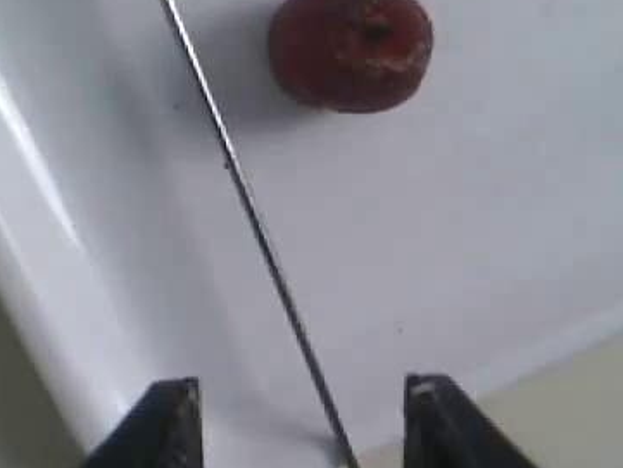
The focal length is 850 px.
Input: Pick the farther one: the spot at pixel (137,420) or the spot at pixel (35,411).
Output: I'd go with the spot at pixel (35,411).
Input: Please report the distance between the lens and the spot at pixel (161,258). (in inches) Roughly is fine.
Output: Its depth is about 6 inches.
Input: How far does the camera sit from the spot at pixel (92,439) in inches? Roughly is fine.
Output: About 6 inches from the camera.
